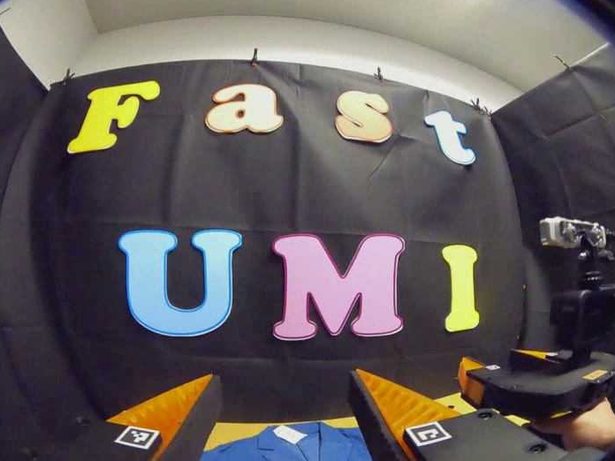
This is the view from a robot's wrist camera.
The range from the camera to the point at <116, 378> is fifty-one centimetres.
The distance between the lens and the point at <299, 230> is sixty-eight centimetres.
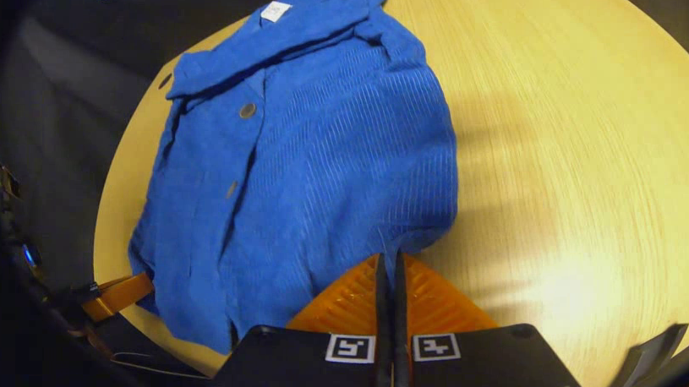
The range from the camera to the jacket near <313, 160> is twenty-one centimetres.
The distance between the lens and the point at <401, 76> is twenty centimetres.
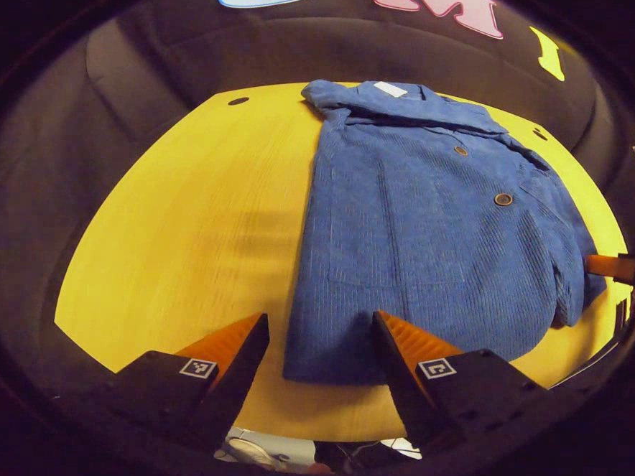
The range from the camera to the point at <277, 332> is sixteen centimetres.
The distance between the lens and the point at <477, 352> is seven centimetres.
